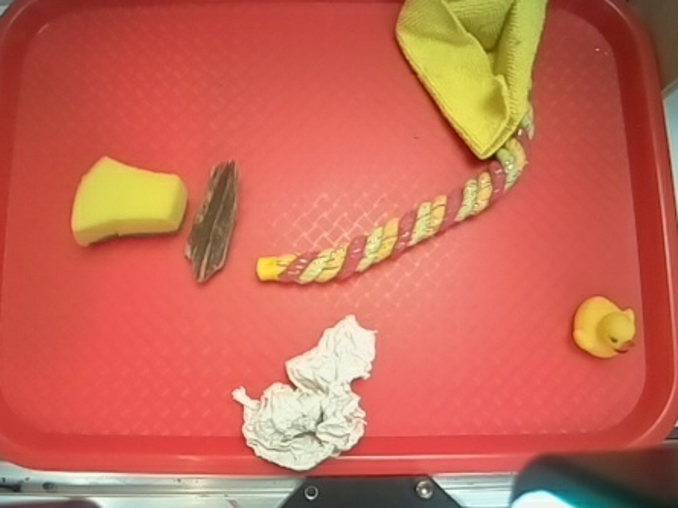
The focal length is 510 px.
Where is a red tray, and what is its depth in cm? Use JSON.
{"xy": [28, 333], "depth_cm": 28.8}
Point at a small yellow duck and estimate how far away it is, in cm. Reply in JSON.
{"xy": [602, 327], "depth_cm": 27.6}
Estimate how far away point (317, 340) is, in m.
0.29
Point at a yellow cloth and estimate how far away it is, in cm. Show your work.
Pixel: (476, 37)
Endpoints: (406, 56), (535, 56)
Span in pixels = 535 - 406 = 129 px
Real span ~ 7.6 cm
Depth = focal length * real span / span in pixels = 510 * 7.6 / 129 = 30.0 cm
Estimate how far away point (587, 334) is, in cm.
28.2
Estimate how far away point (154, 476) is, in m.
0.28
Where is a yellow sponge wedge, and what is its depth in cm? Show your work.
Pixel: (127, 200)
Endpoints: (74, 205), (185, 188)
Span in pixels = sqrt((185 - 74)**2 + (205 - 188)**2) = 112 px
Real span ~ 6.1 cm
Depth = focal length * real span / span in pixels = 510 * 6.1 / 112 = 27.8 cm
